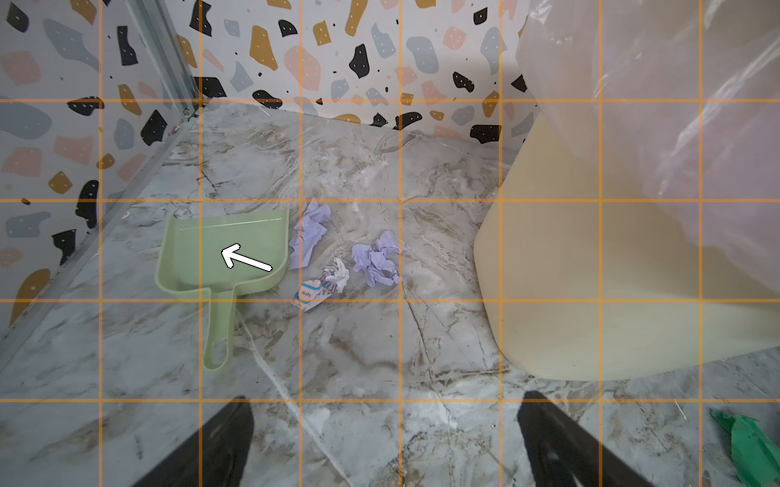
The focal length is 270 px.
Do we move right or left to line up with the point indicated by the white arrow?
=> left
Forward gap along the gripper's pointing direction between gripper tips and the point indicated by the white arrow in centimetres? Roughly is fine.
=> about 22 cm
